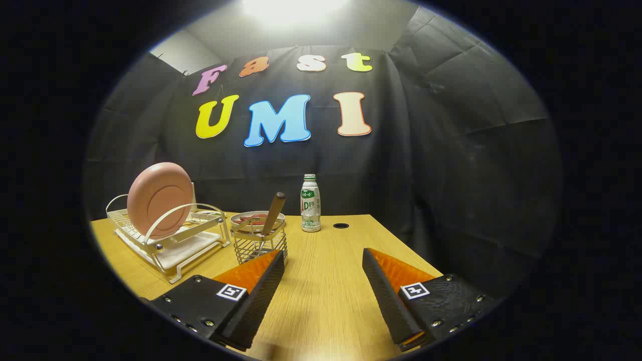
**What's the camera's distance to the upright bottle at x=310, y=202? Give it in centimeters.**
48.8 cm

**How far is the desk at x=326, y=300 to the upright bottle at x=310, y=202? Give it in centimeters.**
33.9 cm

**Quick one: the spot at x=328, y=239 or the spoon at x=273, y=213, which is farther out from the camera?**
the spot at x=328, y=239

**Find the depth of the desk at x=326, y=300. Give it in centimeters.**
17.9 cm

